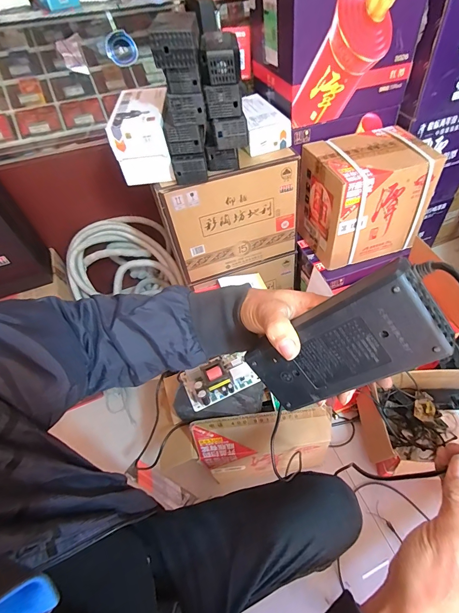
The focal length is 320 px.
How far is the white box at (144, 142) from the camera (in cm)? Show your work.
Endpoints: (134, 88), (142, 185)
Real span ≈ 24.1 cm
Apparent span = √((142 - 134)² + (185 - 88)²) = 97 px
Distance from the camera = focal length × real span / apparent span = 320 × 24.1 / 97 = 79.5 cm
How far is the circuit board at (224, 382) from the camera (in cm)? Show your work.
Endpoints: (186, 394), (248, 364)
Real span ≈ 15.8 cm
Apparent span = √((248 - 186)² + (394 - 364)²) = 69 px
Distance from the camera = focal length × real span / apparent span = 320 × 15.8 / 69 = 73.3 cm
